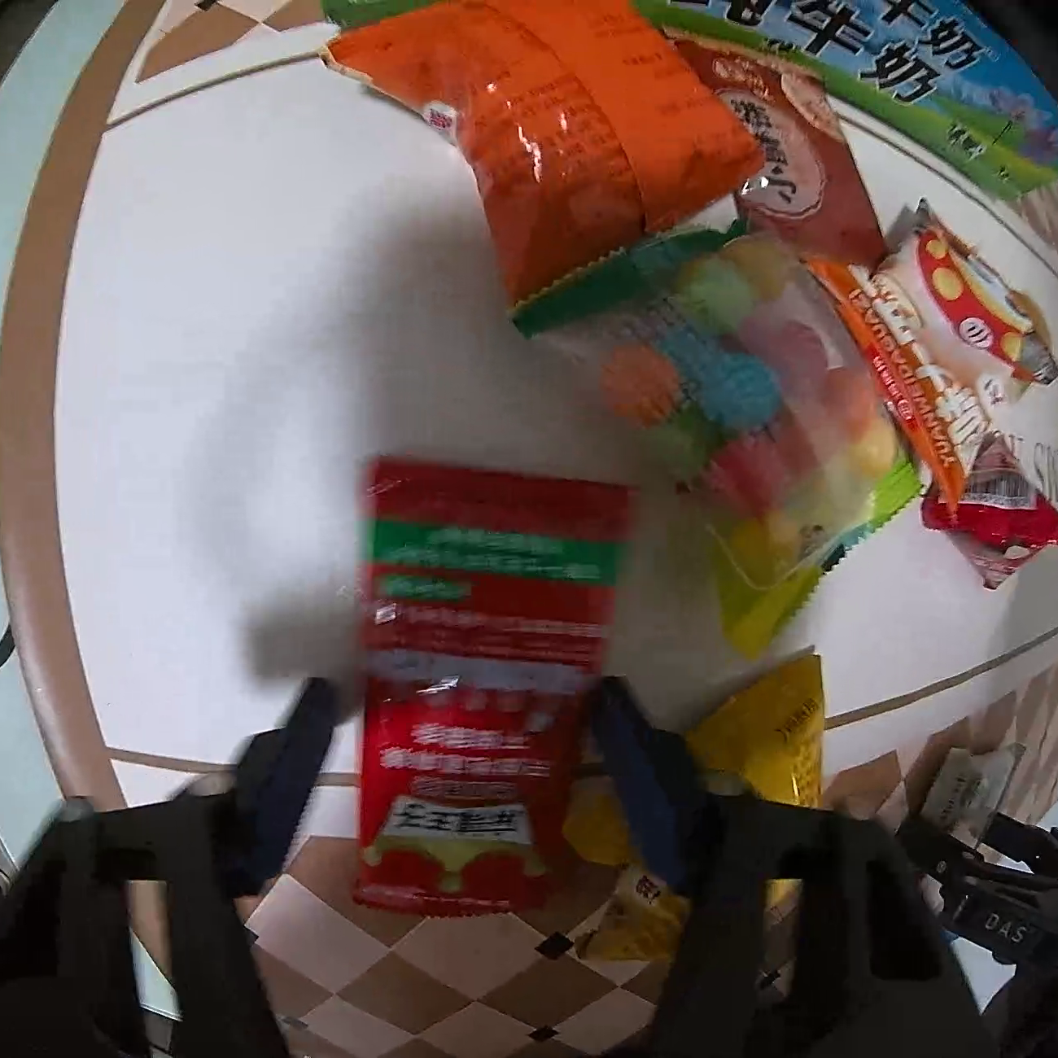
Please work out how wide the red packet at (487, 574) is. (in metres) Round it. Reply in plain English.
The real width of the red packet at (487, 574) is roughly 0.06 m.
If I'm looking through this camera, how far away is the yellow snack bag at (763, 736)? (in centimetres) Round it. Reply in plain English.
The camera sees the yellow snack bag at (763, 736) at a depth of 11 cm.
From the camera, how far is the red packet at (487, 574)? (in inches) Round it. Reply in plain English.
The range from the camera to the red packet at (487, 574) is 5 in.
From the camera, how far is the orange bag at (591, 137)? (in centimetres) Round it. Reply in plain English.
The orange bag at (591, 137) lies at roughly 8 cm from the camera.
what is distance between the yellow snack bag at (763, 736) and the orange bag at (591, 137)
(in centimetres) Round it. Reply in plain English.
Taking depth into account, the yellow snack bag at (763, 736) and the orange bag at (591, 137) are 15 cm apart.
